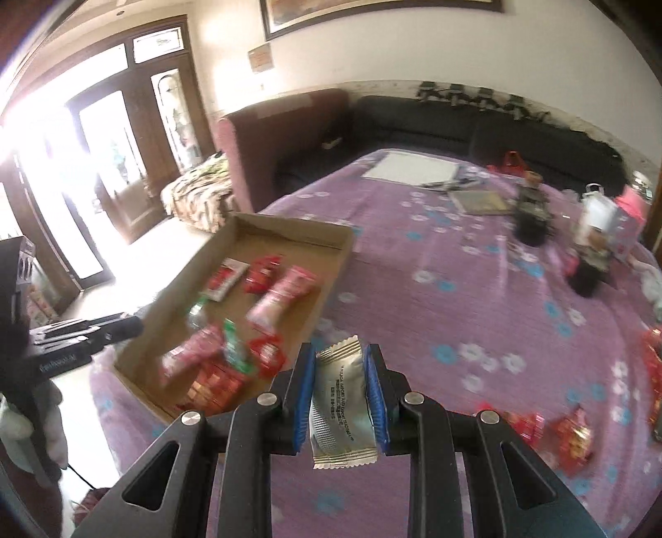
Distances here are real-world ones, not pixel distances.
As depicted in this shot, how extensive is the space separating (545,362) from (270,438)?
28.0 centimetres

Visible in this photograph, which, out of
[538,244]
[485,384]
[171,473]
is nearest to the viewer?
[171,473]

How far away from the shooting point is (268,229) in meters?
0.378

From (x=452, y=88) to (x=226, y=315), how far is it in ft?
5.426

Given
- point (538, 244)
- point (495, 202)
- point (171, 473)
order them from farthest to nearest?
point (495, 202), point (538, 244), point (171, 473)

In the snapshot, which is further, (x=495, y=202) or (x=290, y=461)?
(x=495, y=202)

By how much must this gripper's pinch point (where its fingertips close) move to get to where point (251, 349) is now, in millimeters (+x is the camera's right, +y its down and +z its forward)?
(-88, 30, 112)

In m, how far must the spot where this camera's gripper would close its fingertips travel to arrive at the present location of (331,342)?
0.129

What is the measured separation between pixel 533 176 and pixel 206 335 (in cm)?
55.9

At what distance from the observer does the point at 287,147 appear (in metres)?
1.332

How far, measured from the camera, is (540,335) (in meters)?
0.219

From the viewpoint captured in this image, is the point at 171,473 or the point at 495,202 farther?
the point at 495,202

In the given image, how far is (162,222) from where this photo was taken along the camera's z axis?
238.5 cm

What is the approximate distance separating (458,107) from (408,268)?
4.547 ft

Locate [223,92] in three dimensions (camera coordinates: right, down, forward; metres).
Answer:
(-1.345, -2.261, 2.129)

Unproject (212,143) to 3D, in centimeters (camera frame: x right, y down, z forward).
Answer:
(-166.9, -186.2, 269.8)

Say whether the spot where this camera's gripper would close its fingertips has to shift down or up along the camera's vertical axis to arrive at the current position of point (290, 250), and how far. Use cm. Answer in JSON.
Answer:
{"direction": "up", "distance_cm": 8.6}

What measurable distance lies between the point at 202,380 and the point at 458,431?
225mm

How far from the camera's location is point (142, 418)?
0.190 metres

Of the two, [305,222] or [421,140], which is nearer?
[305,222]

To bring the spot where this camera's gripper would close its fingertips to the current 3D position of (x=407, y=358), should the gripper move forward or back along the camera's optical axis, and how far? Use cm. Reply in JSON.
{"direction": "forward", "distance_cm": 10.4}

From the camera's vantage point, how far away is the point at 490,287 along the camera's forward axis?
0.277 m

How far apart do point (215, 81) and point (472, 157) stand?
295.7 cm

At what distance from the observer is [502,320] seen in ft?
0.797

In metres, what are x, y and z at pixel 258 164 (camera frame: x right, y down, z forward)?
(-0.441, -0.667, 1.258)

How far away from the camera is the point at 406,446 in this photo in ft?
0.207

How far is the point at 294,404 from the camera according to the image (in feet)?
0.249
